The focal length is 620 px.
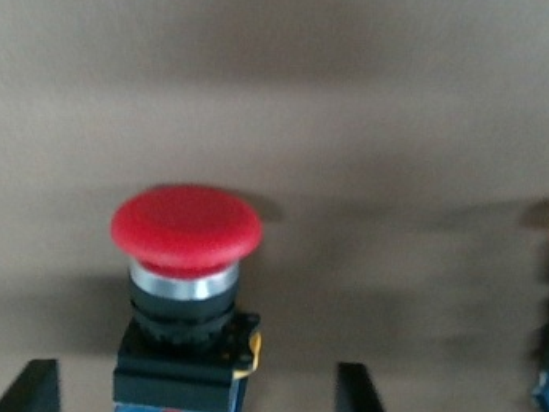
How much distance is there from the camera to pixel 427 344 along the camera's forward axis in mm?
193

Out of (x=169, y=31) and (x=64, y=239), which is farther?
(x=64, y=239)

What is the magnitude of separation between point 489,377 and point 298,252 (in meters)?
0.071

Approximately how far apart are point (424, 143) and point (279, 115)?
0.041 m

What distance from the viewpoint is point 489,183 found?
17.4 centimetres

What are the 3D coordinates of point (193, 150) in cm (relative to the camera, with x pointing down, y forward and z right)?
(-1.6, 17.6, -2.3)

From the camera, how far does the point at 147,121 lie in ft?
0.571

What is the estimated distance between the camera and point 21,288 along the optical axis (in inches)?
7.68

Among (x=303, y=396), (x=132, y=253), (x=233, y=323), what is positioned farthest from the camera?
(x=303, y=396)

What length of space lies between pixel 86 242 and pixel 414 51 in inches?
4.38

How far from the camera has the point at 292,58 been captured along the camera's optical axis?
0.166 m

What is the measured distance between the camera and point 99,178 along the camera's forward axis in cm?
18.1

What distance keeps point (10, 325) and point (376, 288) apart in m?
0.118

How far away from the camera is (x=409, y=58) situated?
0.164 metres

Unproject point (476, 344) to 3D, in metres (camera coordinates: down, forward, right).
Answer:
(0.041, 0.192, 0.061)

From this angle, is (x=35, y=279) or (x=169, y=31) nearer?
(x=169, y=31)

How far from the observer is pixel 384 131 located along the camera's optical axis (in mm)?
171
